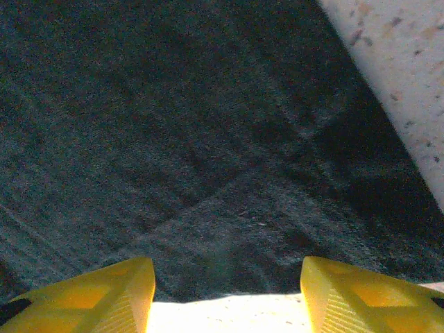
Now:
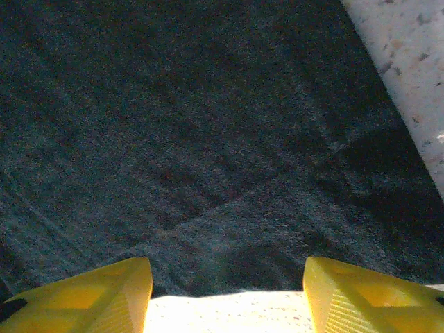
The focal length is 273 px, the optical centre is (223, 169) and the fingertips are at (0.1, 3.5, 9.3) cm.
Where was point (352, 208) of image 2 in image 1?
[330, 202]
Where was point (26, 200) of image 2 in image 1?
[7, 209]
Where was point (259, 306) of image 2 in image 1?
[249, 311]
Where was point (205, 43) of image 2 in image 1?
[155, 27]
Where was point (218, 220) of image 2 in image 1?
[194, 221]
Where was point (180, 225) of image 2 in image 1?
[156, 228]
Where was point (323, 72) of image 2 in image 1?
[280, 48]
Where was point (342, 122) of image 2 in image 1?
[308, 105]
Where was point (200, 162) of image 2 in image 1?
[167, 160]
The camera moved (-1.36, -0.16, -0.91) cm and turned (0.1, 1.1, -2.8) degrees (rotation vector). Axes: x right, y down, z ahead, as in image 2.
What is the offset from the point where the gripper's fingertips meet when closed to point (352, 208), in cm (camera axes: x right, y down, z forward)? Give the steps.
In image 1: (330, 202)
Lens distortion: small
Without the rotation = (330, 202) rotated by (-0.1, -1.1, 2.8) degrees = (322, 207)
Parallax in x = 322 - 352 = -30 px
Pixels from centre = 322 - 223 = 99 px
Depth = (focal length * move right - pixels from centre * move ahead) / parallax = (273 * (-1.36) - 99 * (-0.91)) / (-30) = (-371.28 - (-90.09)) / (-30) = -281.19 / (-30) = 9.4 cm
Right of the camera = (x - centre x) * depth / focal length = (352 - 223) * 9.4 / 273 = 4.4 cm
Down from the camera = (y - centre y) * depth / focal length = (208 - 169) * 9.4 / 273 = 1.3 cm
From the fingertips = (right, down, depth) - fingertips = (4.4, 1.3, 9.4) - (0.1, 3.5, 9.3) = (4.3, -2.2, 0.1) cm
Between the fingers? maybe
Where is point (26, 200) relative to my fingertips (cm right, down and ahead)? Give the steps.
In image 1: (7, 209)
Lens distortion: small
Without the rotation = (7, 209) rotated by (-0.1, -1.1, 2.8) degrees = (-3, 199)
Parallax in x = -3 - 26 = -29 px
Pixels from centre = -3 - 223 = -226 px
Depth = (focal length * move right - pixels from centre * move ahead) / parallax = (273 * (-1.36) - (-226) * (-0.91)) / (-29) = (-371.28 - 205.66) / (-29) = -576.94 / (-29) = 19.9 cm
Right of the camera = (x - centre x) * depth / focal length = (26 - 223) * 19.9 / 273 = -14.4 cm
Down from the camera = (y - centre y) * depth / focal length = (200 - 169) * 19.9 / 273 = 2.3 cm
From the fingertips = (right, down, depth) - fingertips = (-14.4, 2.3, 19.9) - (0.1, 3.5, 9.3) = (-14.5, -1.2, 10.6) cm
Between the fingers? no
